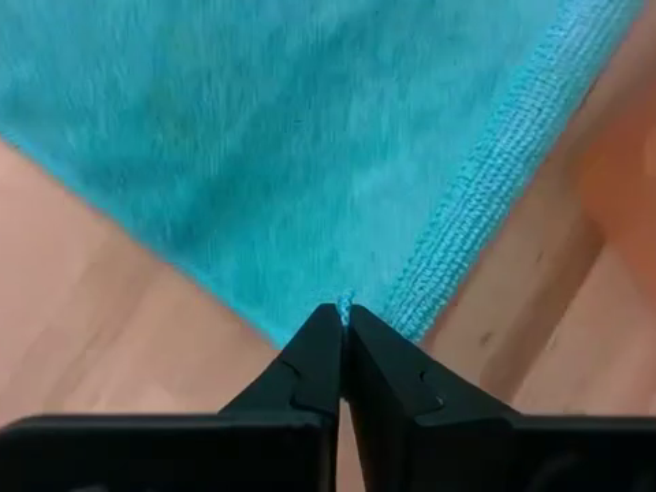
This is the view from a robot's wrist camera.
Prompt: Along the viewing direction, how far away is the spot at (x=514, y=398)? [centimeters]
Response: 19.6 centimeters.

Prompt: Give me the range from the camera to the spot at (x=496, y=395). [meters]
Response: Roughly 0.194 meters from the viewpoint.

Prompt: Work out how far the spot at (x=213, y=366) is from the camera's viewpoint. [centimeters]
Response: That's 17.3 centimeters.

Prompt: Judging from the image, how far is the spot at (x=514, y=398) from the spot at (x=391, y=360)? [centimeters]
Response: It comes to 14.8 centimeters.

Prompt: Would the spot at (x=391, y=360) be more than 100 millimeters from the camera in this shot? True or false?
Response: False

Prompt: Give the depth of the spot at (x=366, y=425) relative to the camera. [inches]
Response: 3.1 inches.

